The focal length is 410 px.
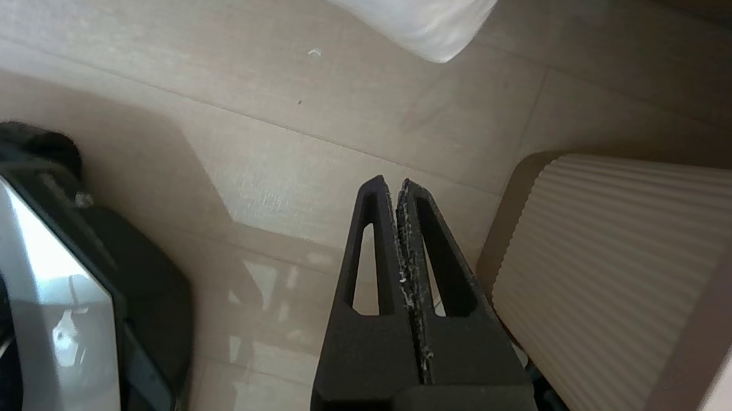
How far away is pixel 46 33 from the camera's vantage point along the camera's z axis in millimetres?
576

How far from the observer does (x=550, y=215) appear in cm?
47.4

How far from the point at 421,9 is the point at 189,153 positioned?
52.9 cm

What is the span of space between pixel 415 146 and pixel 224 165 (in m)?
0.288

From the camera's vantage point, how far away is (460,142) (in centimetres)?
61.9

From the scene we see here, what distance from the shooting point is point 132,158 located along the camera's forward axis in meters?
0.619

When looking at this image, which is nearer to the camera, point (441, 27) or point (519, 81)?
point (441, 27)

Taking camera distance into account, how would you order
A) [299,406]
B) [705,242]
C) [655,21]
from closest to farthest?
[705,242] < [655,21] < [299,406]

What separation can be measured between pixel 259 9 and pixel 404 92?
22.8cm

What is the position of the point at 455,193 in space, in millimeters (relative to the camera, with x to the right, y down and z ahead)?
(139, -19, 635)

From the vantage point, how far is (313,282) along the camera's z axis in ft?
2.176

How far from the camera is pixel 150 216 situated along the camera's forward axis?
25.24 inches

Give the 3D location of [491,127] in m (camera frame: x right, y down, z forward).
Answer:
(0.188, -0.118, 0.615)

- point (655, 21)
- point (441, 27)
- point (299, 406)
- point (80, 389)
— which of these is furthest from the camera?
point (299, 406)

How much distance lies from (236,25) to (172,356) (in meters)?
0.438

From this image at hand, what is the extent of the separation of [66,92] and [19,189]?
30.1 centimetres

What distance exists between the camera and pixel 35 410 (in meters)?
0.414

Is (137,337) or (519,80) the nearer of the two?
(137,337)

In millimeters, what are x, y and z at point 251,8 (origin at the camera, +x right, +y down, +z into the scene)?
(-155, -267, 555)

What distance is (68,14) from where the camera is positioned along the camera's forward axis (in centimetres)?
56.7

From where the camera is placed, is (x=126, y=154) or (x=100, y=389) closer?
(x=100, y=389)

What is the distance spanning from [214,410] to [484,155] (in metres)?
0.641

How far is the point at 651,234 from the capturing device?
1.021 ft
